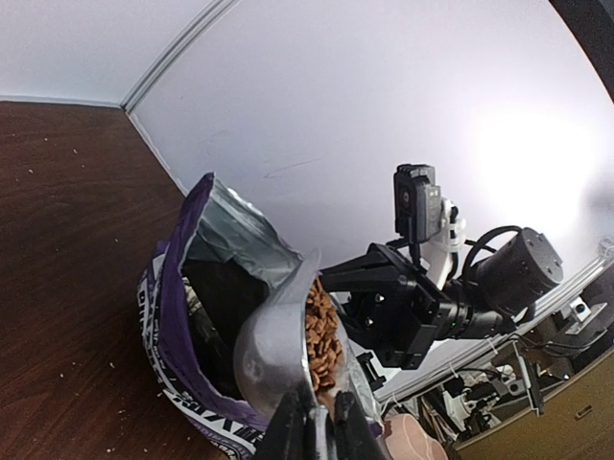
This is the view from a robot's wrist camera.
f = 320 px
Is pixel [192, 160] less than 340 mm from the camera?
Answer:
No.
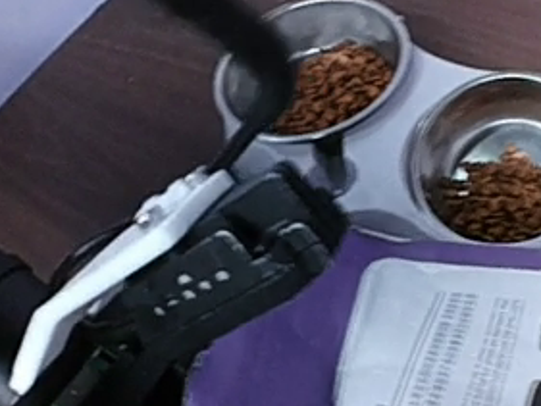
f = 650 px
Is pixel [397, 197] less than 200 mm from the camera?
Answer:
No.
